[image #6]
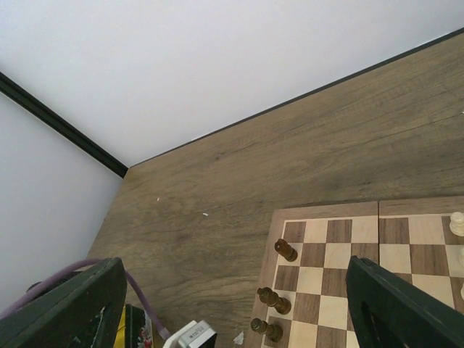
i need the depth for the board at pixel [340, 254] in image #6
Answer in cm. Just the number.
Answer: 32.5
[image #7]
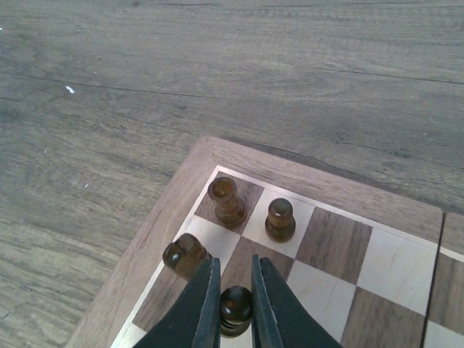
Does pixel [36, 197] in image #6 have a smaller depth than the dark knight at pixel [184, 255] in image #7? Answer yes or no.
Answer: No.
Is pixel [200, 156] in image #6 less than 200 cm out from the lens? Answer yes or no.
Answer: Yes.
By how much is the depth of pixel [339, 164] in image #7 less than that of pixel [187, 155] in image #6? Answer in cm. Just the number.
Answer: 53.1
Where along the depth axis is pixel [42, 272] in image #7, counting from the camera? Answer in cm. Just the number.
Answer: 18.3
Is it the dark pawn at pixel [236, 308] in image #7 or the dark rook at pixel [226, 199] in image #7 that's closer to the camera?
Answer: dark pawn
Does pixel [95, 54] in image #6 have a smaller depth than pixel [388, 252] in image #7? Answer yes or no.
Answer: No.
